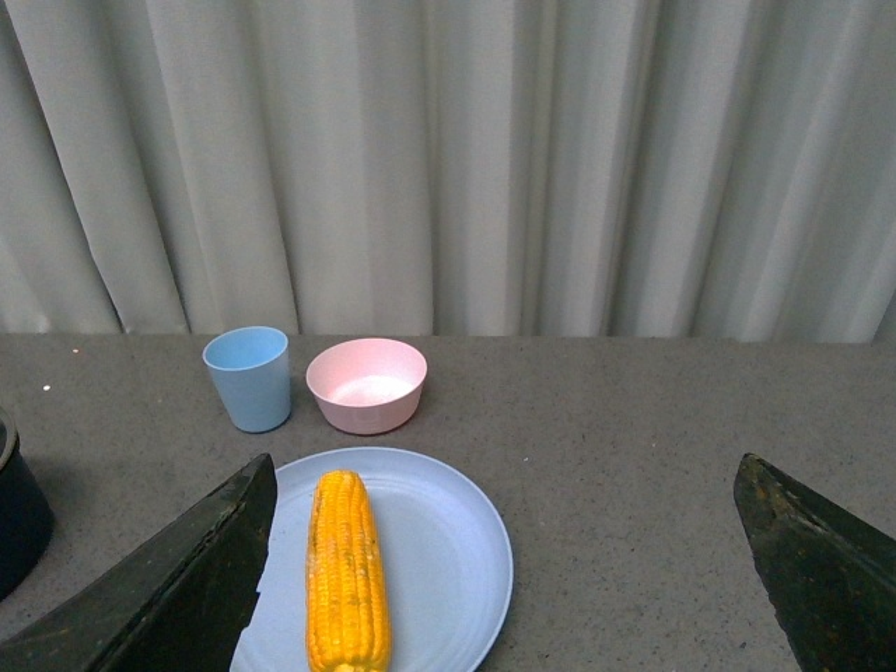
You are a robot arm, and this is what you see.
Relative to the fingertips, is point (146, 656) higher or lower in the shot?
Lower
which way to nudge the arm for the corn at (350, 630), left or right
Left
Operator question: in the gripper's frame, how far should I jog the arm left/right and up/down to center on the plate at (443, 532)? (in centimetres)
1.3 cm left, 27.1 cm down
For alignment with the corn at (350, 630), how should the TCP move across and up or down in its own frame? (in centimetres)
6.4 cm left, 23.0 cm down
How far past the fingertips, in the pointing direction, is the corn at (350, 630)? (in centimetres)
Around 11.5 cm
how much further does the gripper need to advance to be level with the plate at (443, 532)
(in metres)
Around 0.222 m
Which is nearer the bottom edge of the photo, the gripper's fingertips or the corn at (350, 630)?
The corn at (350, 630)
